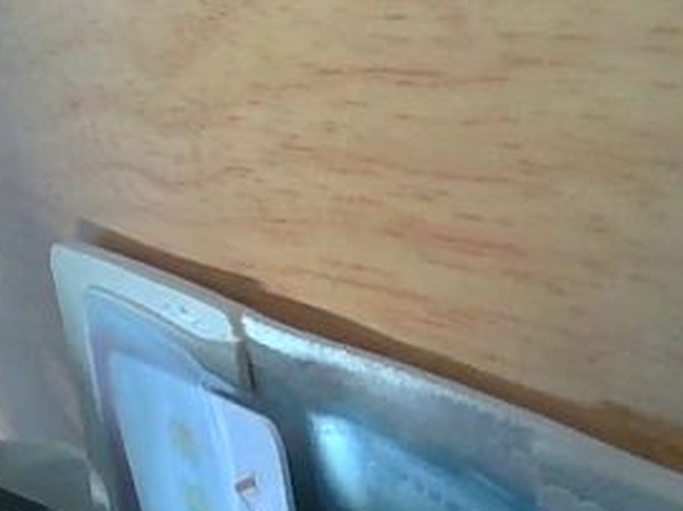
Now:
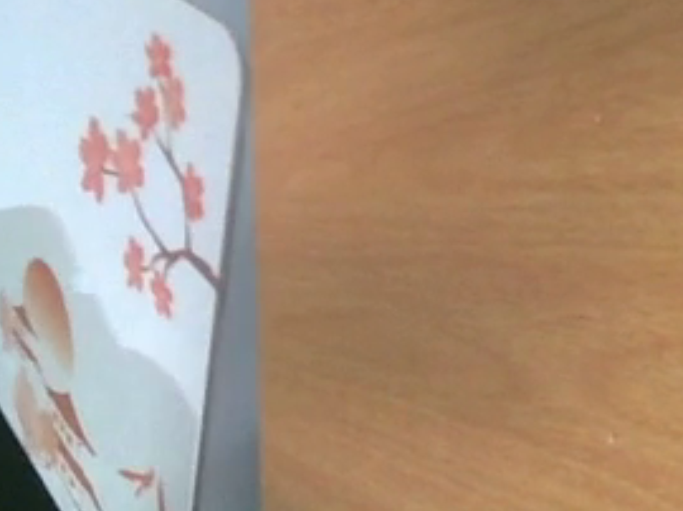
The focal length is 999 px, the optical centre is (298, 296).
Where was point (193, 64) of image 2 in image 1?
moved
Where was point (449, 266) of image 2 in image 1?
out of view
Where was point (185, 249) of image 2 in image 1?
moved
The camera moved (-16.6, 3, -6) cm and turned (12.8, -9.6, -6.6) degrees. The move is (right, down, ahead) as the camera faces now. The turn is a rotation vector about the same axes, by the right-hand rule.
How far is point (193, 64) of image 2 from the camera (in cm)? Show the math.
Same point in image 1: it moved, so can't triangulate
Depth by eye ≈ 6.5 cm
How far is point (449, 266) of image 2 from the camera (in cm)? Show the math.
Same point in image 1: out of view, so can't triangulate
Depth by eye ≈ 44.2 cm
